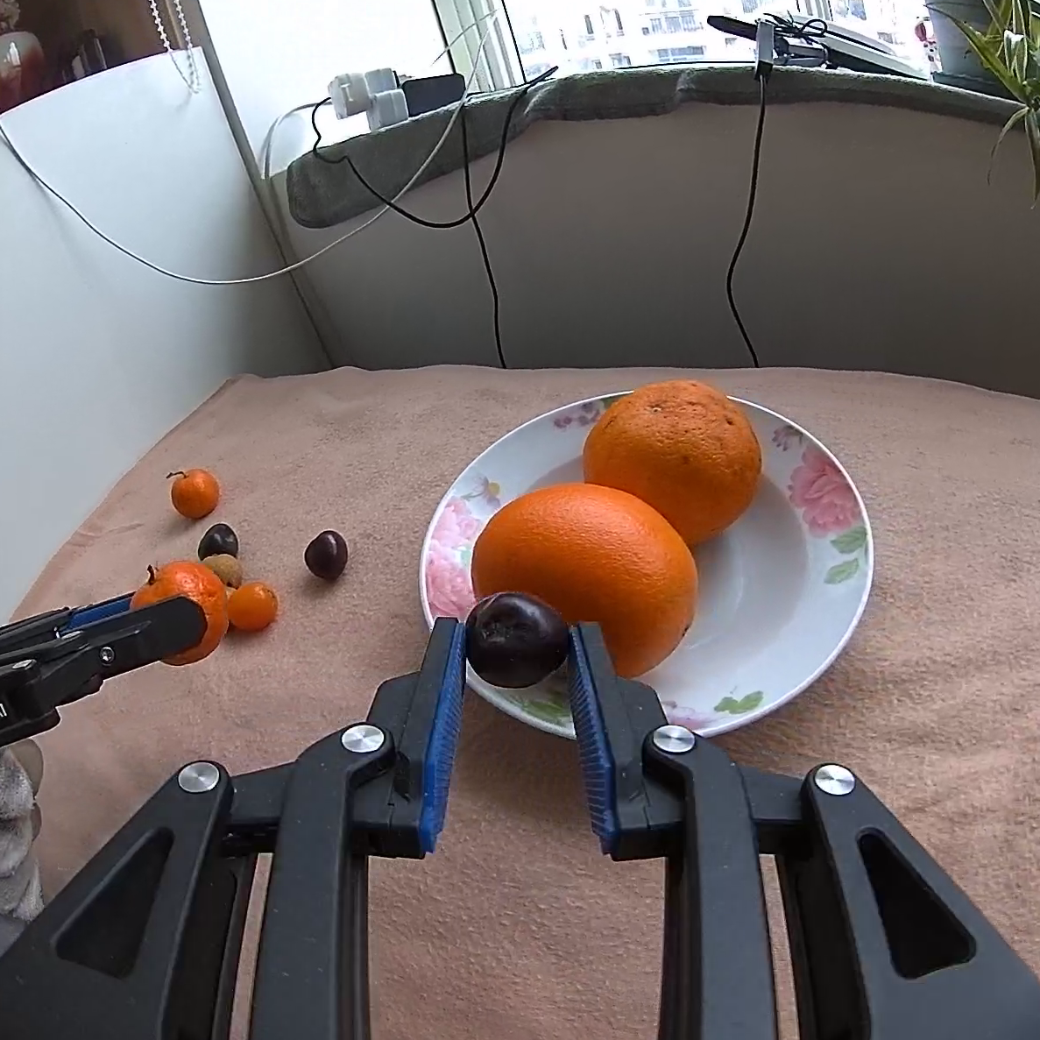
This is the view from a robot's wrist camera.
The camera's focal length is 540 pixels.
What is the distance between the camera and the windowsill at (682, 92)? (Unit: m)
Depth: 0.300 m.
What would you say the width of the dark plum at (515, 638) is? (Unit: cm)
roughly 2.2 cm
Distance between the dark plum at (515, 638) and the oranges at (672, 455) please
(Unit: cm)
I get 10.3 cm.
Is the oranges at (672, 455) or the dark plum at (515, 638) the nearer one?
Looks like the dark plum.
